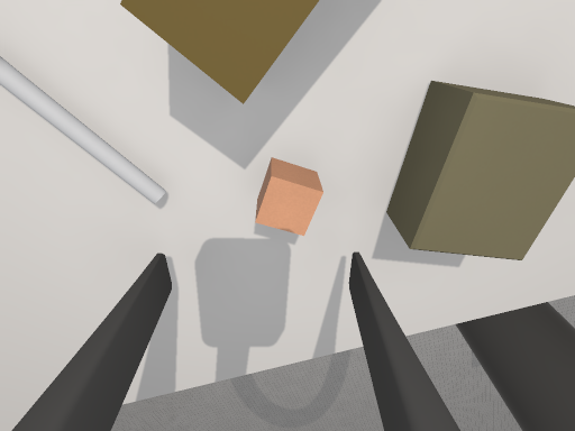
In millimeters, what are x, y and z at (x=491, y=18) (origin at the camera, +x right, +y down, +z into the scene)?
(58, -56, 90)

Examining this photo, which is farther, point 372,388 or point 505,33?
point 372,388

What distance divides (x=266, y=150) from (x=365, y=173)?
0.117 ft

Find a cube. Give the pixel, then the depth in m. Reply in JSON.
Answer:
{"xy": [288, 196], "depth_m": 0.097}

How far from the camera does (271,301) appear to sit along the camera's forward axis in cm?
14.1

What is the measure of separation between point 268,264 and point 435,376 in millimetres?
1716

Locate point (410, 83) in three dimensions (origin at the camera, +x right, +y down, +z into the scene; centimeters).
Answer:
(3.8, -4.1, 9.8)

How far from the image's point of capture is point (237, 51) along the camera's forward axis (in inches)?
2.54

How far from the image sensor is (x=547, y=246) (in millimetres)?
131

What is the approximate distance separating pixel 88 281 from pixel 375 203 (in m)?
0.120

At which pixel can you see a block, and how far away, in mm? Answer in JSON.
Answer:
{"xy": [483, 172], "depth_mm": 86}

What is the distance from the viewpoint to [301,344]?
0.155m

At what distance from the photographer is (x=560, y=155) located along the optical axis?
0.276 ft

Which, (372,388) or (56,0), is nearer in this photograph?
(56,0)

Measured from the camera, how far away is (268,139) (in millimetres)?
105

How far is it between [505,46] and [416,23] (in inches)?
1.13

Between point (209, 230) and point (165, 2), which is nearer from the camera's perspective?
point (165, 2)

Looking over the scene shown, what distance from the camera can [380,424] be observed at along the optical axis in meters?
1.699

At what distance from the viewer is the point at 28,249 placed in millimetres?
122
